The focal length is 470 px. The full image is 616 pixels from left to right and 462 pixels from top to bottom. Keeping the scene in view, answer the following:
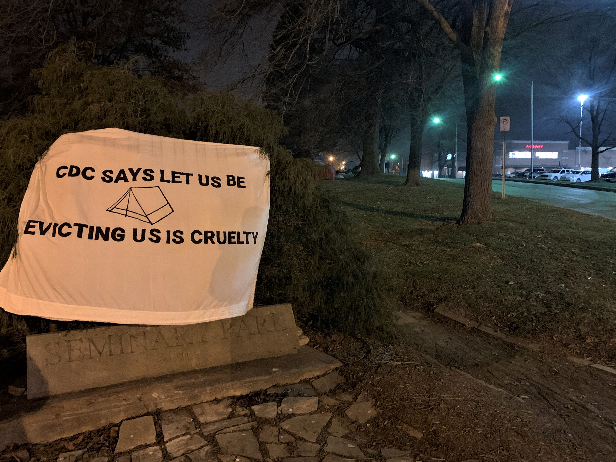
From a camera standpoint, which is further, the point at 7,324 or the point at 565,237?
the point at 565,237

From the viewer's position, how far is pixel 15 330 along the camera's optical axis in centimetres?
376

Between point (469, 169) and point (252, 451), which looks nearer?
point (252, 451)

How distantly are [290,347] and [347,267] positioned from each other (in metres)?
1.03

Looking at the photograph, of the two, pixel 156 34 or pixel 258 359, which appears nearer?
pixel 258 359

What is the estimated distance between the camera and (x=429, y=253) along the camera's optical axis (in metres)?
8.66

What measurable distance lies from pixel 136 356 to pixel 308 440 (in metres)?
1.51

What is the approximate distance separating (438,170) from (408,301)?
63120 mm

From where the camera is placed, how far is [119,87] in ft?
14.1

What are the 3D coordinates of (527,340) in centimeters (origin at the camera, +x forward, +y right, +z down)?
(561, 259, 129)

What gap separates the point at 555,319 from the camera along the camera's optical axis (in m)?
5.89

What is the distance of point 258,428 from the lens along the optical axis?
133 inches

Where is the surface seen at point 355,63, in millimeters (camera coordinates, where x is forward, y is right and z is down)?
(14750, 1473, -5229)

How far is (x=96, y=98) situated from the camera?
13.8 ft

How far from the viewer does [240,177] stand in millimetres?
4439

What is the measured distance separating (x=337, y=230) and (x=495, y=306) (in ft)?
9.13

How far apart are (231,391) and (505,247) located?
6491 mm

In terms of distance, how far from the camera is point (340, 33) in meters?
10.3

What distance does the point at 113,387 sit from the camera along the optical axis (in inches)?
141

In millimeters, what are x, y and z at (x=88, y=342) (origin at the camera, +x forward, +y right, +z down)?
(3630, -1696, 860)

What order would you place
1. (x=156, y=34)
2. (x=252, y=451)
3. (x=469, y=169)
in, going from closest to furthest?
(x=252, y=451), (x=469, y=169), (x=156, y=34)

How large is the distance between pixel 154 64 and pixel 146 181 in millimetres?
12137

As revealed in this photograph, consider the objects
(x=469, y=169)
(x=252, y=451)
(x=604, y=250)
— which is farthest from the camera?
(x=469, y=169)
